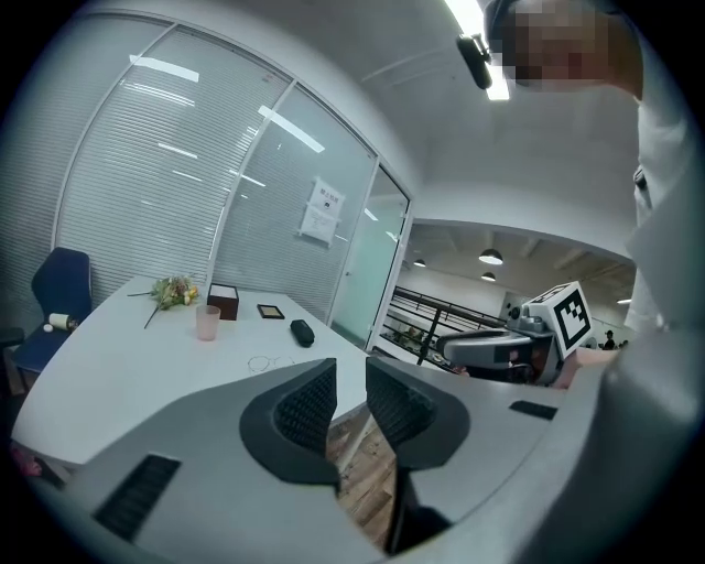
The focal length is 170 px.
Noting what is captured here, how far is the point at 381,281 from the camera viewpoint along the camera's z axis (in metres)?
2.360

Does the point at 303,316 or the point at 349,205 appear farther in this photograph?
the point at 349,205

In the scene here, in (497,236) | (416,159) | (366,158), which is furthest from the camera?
(497,236)

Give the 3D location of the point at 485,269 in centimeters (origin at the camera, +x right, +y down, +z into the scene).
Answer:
(367.8, -25.5, 383.6)

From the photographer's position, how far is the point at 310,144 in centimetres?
108.6

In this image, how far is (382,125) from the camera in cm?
155.5

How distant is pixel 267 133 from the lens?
2.808 ft

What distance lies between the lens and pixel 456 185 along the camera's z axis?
2.078 metres

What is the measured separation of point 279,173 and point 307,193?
26.6 cm

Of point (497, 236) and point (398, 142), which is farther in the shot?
point (497, 236)

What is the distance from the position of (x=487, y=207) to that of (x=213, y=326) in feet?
9.343

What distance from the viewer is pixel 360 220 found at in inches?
65.25

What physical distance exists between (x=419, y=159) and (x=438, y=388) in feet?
10.286

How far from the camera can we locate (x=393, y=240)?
238.0 cm

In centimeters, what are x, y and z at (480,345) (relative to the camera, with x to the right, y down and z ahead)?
(13.5, 7.0, 14.1)

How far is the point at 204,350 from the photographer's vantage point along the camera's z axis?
1.194ft

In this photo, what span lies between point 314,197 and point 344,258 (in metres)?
0.633

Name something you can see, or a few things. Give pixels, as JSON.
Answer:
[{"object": "glasses", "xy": [268, 362]}]
